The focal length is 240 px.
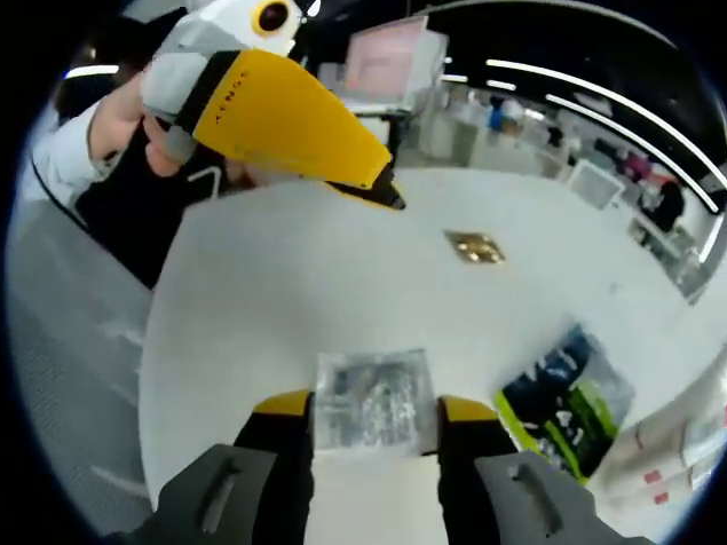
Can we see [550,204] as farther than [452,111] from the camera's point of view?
No

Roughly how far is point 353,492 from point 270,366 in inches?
3.95

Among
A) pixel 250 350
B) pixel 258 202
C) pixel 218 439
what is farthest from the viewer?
pixel 258 202

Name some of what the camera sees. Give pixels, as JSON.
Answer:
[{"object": "clear sachet", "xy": [372, 401]}]

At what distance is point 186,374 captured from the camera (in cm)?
13.7

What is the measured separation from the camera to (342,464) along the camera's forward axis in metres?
0.107

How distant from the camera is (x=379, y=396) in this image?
112mm

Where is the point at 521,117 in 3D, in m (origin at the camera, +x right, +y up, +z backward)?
(2.220, 2.295, -2.424)

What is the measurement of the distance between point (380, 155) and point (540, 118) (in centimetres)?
501.8

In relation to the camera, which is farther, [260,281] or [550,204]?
[550,204]

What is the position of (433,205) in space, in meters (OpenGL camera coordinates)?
(0.107, 0.104, -0.355)

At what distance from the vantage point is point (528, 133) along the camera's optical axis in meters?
2.359

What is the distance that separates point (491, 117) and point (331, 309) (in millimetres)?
3004

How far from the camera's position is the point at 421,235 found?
0.939 feet

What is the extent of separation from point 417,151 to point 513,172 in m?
1.671

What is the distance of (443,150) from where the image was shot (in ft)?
9.777

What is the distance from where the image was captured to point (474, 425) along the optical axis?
0.231 ft

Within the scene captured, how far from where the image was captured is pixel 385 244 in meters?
0.267
